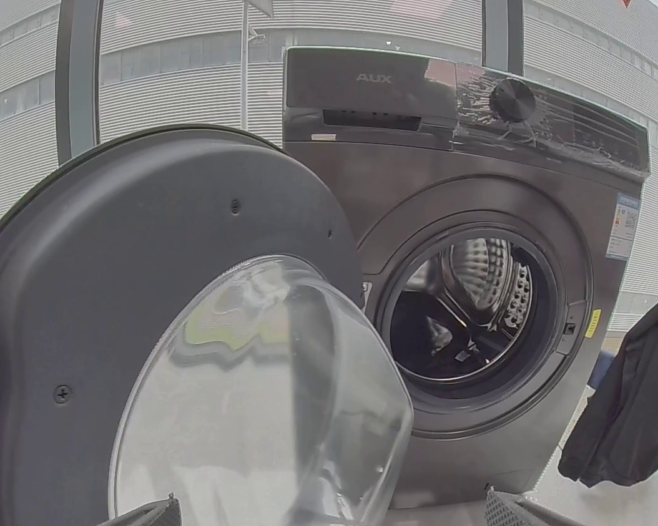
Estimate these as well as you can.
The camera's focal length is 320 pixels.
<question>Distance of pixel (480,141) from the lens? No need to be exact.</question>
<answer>16 inches</answer>
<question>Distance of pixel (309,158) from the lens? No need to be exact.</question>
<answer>16 inches</answer>
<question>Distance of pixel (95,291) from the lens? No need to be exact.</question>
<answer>4 inches</answer>
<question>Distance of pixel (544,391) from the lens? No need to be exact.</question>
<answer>20 inches</answer>
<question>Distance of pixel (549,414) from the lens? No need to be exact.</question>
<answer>20 inches</answer>
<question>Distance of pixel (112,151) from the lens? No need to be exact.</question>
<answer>5 inches</answer>
